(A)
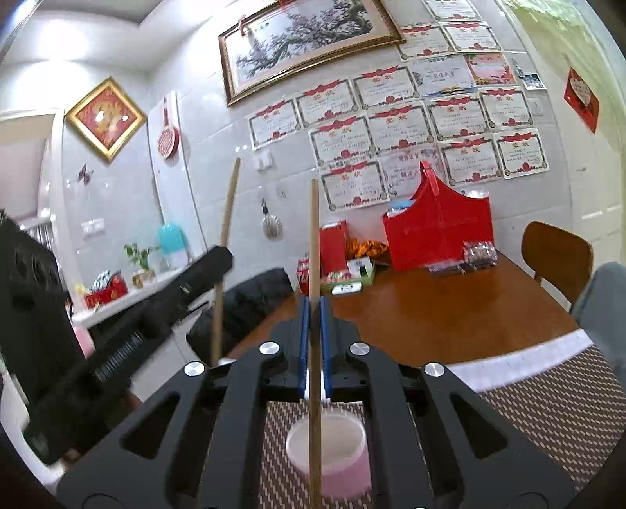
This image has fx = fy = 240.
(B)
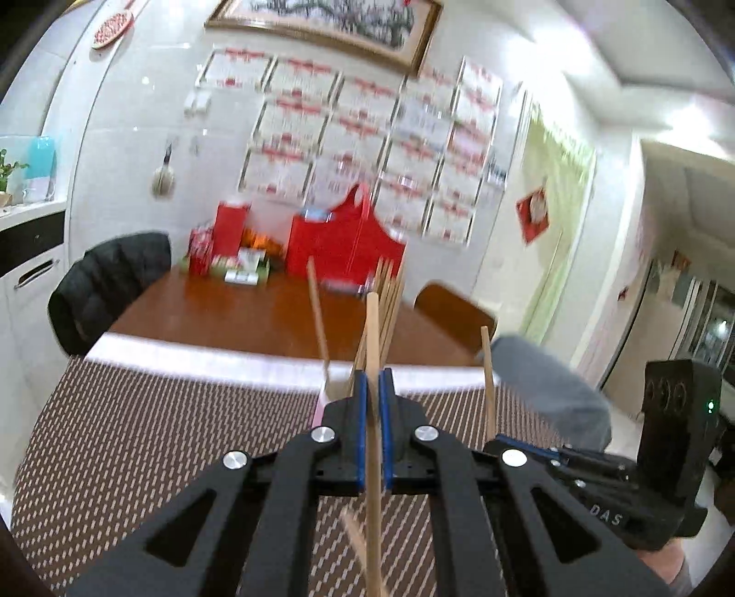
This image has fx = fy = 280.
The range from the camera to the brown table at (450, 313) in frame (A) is 48.3 cm.
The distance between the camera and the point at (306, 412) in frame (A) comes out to 32.7 cm.
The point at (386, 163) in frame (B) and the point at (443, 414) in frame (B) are 99.7 cm apart.
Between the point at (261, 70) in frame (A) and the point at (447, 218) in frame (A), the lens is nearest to the point at (447, 218) in frame (A).
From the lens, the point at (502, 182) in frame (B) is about 128.3 cm away.
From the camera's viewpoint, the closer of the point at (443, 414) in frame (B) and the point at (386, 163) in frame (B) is the point at (443, 414) in frame (B).
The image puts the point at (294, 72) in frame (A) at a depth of 94.8 cm.
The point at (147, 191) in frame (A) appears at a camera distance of 137.7 cm.
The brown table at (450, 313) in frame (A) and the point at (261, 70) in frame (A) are 132.1 cm apart.
